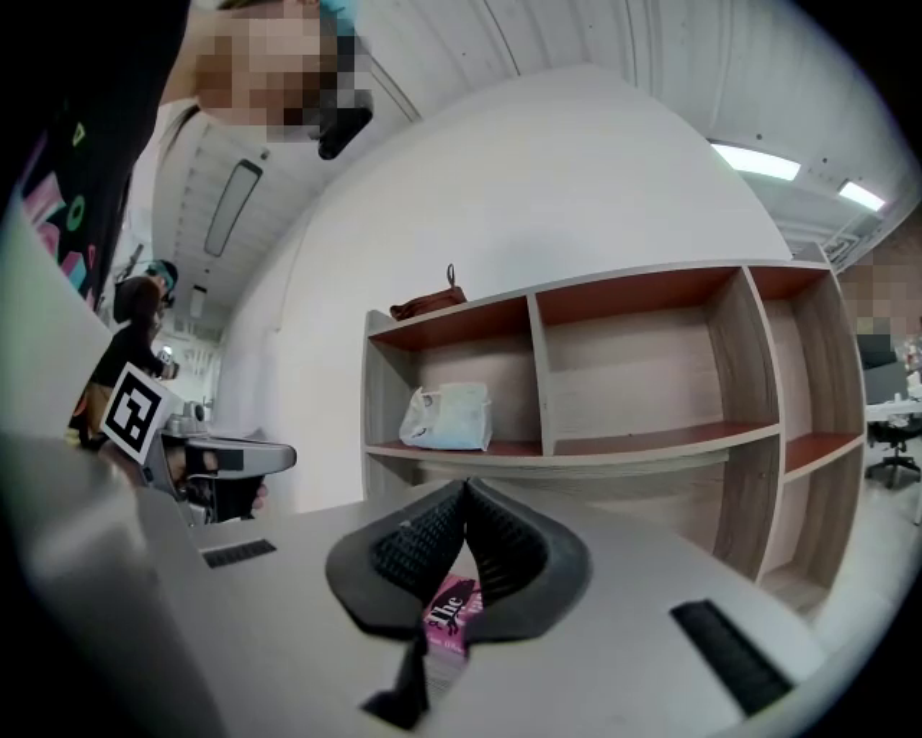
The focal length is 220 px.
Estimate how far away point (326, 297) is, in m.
0.78
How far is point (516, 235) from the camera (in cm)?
43.7
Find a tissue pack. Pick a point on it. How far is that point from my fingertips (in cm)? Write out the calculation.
Where the fingertips would meet: pixel (450, 474), depth ~ 10.7 cm
Tissue pack: pixel (445, 417), depth ~ 30.9 cm
Forward = object depth - fingertip depth = 30.9 - 10.7 = 20.2 cm
Right of the fingertips ~ -1.9 cm
Down from the fingertips ~ 1.2 cm
Straight-line distance = sqrt(forward**2 + right**2 + down**2) = sqrt(20.2**2 + (-1.9)**2 + 1.2**2) = 20.3 cm
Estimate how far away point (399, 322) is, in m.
0.37
